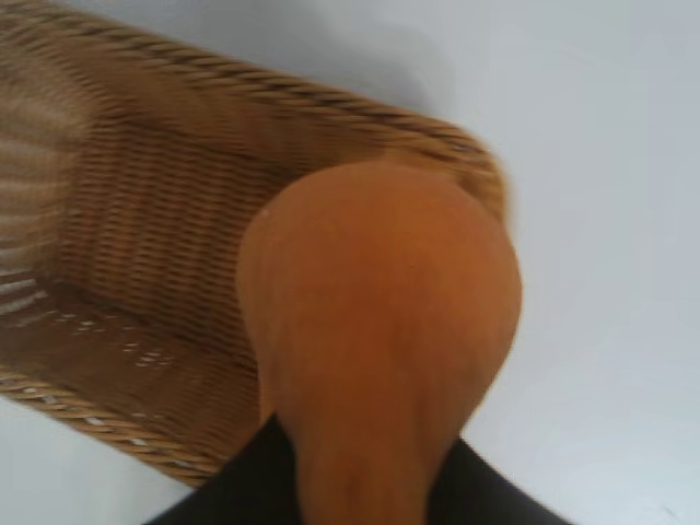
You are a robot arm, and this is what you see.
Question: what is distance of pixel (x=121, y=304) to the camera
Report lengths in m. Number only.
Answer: 0.298

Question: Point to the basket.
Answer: (x=121, y=219)

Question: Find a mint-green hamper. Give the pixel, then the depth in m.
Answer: mint-green hamper not found

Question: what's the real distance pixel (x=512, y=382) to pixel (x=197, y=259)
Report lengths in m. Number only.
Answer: 0.172

